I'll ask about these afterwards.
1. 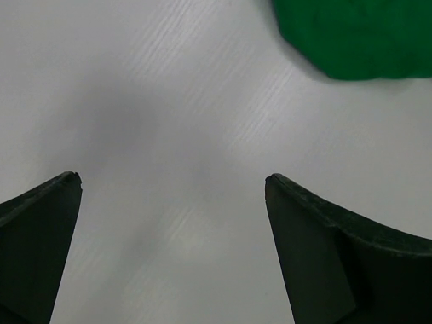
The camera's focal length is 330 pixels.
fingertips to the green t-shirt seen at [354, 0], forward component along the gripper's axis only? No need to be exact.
about 8 inches

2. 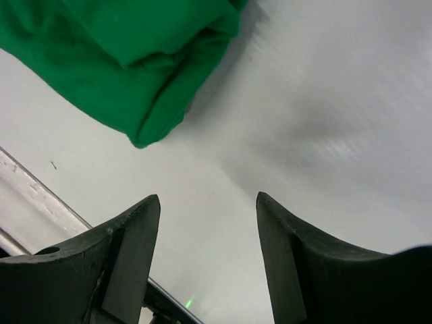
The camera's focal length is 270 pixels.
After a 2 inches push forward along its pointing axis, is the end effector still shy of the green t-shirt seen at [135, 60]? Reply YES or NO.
NO

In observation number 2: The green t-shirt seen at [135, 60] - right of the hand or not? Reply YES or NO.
NO

